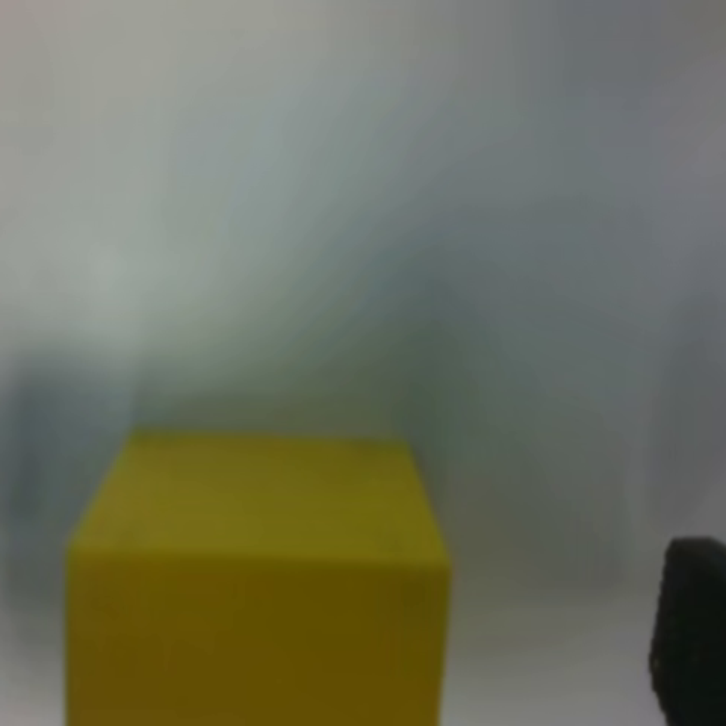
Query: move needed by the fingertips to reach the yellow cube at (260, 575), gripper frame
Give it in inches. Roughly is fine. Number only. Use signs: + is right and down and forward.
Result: +0, -1, -1
